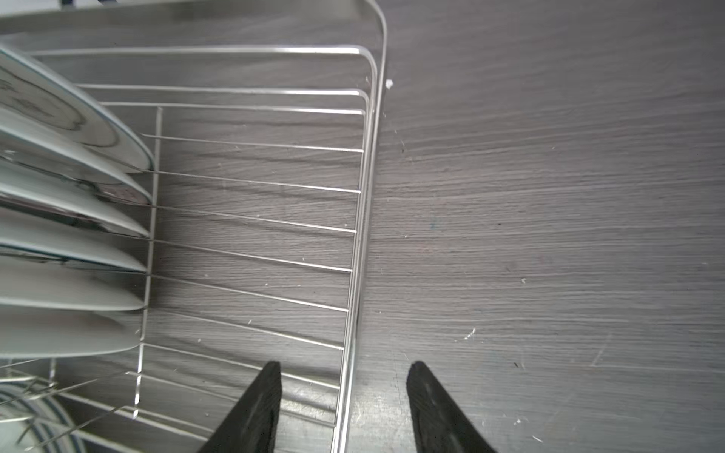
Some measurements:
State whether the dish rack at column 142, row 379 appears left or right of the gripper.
left
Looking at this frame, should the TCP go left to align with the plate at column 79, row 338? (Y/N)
Y
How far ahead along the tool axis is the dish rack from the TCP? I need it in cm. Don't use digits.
twelve centimetres
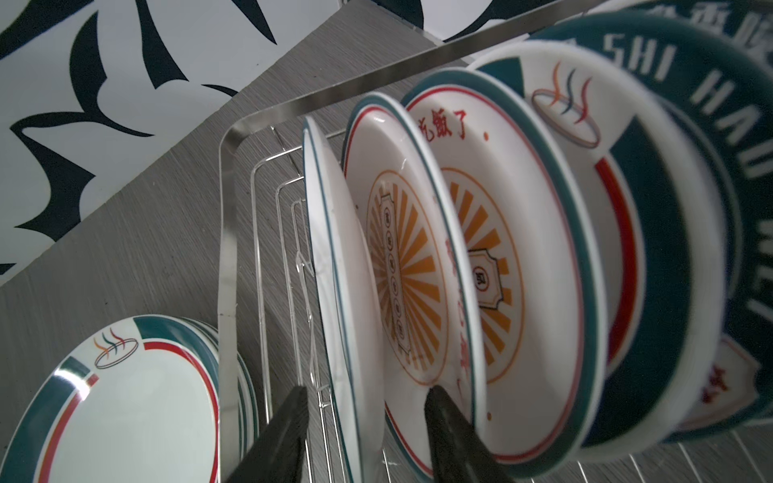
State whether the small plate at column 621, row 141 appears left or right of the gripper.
right
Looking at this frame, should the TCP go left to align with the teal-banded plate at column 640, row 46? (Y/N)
N
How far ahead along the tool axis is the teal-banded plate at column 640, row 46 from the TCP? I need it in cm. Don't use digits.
four centimetres
